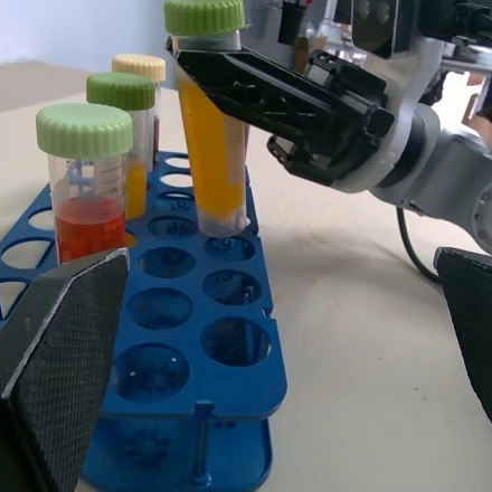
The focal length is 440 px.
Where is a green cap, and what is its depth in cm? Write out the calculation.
Location: (74, 131)
Edges: (37, 130), (132, 130)
Size in the image = 132 − 37 = 95 px
Physical size ≈ 3.3 cm
Depth = focal length × physical size / size in the image = 440 × 3.3 / 95 = 15.3 cm
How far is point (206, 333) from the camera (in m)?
0.178
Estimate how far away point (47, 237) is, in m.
0.221
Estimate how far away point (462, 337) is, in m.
0.089
